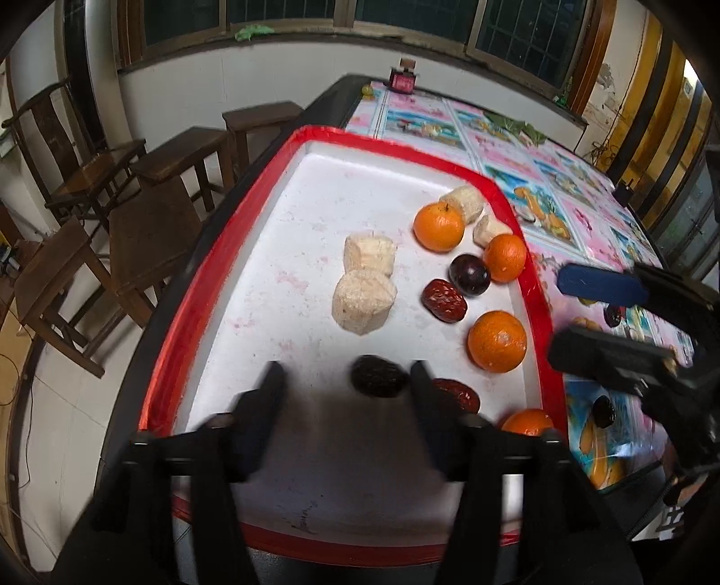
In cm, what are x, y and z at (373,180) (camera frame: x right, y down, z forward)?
(2.5, -10.5, 23.9)

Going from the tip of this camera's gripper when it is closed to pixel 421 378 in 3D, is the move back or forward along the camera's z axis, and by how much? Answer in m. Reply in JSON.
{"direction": "back", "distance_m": 0.033}

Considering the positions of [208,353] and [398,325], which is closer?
[208,353]

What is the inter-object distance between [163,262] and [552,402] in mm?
677

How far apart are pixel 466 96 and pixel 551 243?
1254 millimetres

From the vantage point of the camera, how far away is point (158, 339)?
138 mm

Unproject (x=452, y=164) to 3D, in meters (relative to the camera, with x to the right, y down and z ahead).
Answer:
(0.106, -0.130, 0.241)

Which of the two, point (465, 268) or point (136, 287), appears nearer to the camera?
point (465, 268)

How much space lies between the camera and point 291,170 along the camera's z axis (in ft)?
0.731

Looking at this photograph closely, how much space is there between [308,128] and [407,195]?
11.5 cm

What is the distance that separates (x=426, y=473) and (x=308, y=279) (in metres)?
0.128

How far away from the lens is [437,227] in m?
0.177

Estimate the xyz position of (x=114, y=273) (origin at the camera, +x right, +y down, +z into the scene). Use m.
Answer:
(-0.546, -0.050, 0.483)

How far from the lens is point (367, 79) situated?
55.3 centimetres

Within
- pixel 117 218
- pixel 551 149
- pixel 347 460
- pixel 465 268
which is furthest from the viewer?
pixel 117 218

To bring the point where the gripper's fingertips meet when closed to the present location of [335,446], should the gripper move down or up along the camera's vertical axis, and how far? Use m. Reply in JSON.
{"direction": "down", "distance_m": 0.037}

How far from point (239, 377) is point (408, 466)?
9.5 centimetres

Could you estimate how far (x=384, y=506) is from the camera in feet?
0.335

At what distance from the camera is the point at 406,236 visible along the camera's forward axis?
7.90 inches

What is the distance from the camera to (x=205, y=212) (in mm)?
1219

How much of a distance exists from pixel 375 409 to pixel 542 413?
3.60 inches

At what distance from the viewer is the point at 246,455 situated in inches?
2.54

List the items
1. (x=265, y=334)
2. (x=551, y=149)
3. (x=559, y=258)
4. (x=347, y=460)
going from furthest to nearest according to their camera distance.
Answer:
(x=551, y=149) > (x=559, y=258) > (x=265, y=334) > (x=347, y=460)

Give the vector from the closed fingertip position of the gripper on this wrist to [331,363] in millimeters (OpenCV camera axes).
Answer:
(-7, 0, 9)

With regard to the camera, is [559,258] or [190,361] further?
[559,258]

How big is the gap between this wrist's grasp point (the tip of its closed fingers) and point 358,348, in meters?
0.018

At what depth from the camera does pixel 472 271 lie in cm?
16.4
